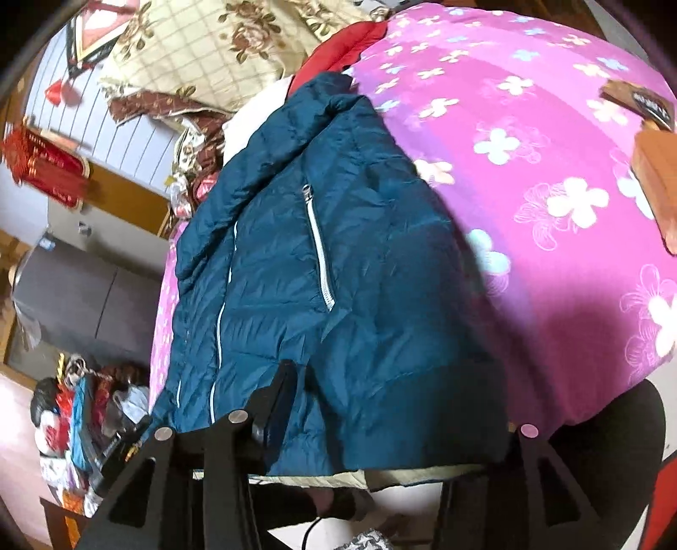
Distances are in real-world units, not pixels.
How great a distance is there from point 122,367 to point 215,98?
5.004ft

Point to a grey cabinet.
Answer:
(81,305)

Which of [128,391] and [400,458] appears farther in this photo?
[128,391]

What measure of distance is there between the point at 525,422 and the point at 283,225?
266 mm

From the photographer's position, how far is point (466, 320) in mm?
92

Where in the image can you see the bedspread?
(550, 169)

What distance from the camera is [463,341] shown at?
0.084 meters

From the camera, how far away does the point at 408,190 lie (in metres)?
0.160

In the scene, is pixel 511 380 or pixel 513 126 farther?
pixel 513 126

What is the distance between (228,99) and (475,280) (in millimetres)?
1220

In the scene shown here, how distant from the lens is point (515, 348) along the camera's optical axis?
0.108 metres

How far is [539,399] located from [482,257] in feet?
0.281

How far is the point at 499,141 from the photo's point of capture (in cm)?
14.4

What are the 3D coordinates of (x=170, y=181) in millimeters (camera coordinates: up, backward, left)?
(663, -1121, 954)

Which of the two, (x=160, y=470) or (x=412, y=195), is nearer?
(x=160, y=470)

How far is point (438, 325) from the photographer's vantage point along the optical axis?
9.1cm

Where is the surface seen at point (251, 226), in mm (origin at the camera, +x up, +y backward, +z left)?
(93, -311, 115)

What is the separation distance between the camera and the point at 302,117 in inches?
11.42

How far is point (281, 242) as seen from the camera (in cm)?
25.4
